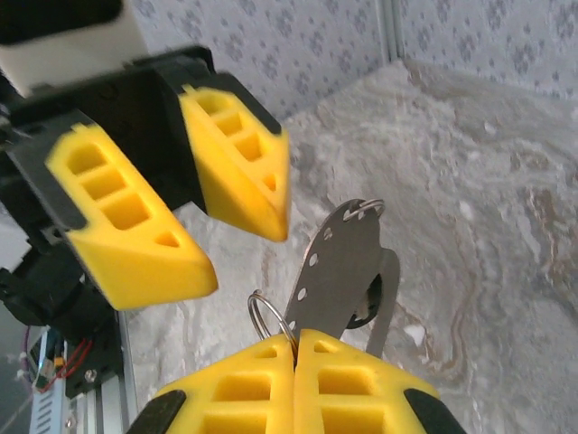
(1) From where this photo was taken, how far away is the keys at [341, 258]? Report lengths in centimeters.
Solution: I'd estimate 12.6 centimeters.
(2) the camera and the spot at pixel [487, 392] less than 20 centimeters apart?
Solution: no
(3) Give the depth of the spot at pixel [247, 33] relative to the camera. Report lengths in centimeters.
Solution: Roughly 68.4 centimeters.
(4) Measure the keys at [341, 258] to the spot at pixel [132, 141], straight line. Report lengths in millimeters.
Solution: The distance is about 97 millimeters.
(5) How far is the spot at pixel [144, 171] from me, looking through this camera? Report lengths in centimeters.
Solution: Its depth is about 15.5 centimeters.
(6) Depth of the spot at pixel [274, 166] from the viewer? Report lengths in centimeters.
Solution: Estimated at 11.9 centimeters.
